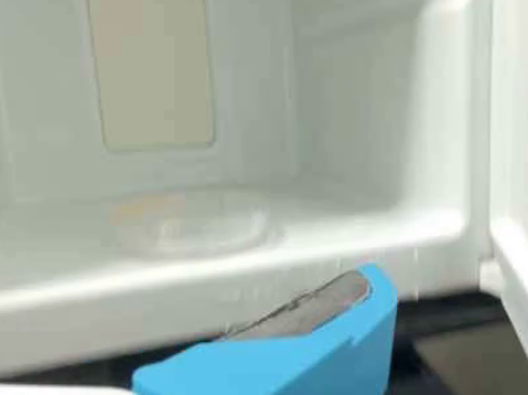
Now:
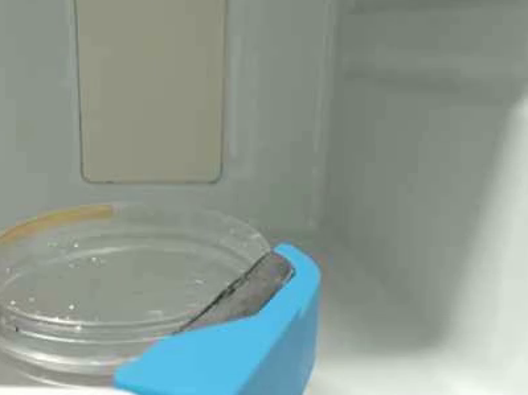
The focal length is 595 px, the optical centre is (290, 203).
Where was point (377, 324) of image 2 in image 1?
[351, 205]
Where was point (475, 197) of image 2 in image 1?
[404, 87]
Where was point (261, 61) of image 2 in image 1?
[236, 40]
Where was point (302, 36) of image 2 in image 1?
[266, 18]
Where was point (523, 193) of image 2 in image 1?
[432, 68]
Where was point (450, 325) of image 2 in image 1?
[402, 187]
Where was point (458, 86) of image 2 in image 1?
[382, 16]
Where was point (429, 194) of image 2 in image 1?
[375, 102]
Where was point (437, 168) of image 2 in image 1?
[377, 80]
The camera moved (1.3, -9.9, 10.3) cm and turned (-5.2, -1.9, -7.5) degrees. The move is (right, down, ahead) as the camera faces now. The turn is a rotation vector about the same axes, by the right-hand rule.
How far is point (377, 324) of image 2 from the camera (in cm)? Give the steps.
Same point in image 1: (351, 205)
Lens distortion: small
Without the rotation = (351, 205) rotated by (5.2, 1.9, 7.5) degrees = (374, 160)
Parallax in y = 160 − 324 = -164 px
Pixels from centre = 160 − 203 = -43 px
Depth = (focal length × move down − pixels from centre × move ahead) ÷ parallax = (595 × (-9.9) − (-43) × 10.3) ÷ (-164) = (-5890.5 − (-442.9)) ÷ (-164) = -5447.6 ÷ (-164) = 33.2 cm
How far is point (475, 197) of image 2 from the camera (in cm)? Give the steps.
Same point in image 1: (404, 87)
Lens distortion: small
Without the rotation = (404, 87) rotated by (5.2, 1.9, 7.5) degrees = (445, 47)
Parallax in y = 47 − 197 = -150 px
Pixels from centre = 47 − 203 = -156 px
Depth = (focal length × move down − pixels from centre × move ahead) ÷ parallax = (595 × (-9.9) − (-156) × 10.3) ÷ (-150) = (-5890.5 − (-1606.8)) ÷ (-150) = -4283.7 ÷ (-150) = 28.6 cm
